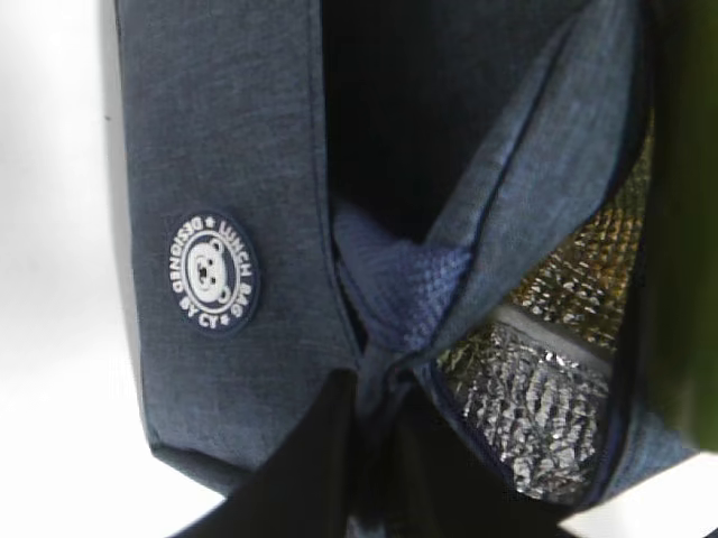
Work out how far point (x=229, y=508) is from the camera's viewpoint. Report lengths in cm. Roughly 6.8 cm from the viewpoint.
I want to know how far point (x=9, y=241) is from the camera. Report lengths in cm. 21.8 cm from the camera.
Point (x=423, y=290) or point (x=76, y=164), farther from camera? Point (x=76, y=164) is farther.
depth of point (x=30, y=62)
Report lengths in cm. About 23.0 cm.
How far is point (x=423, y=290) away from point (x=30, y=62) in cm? Looks like 21.5 cm.
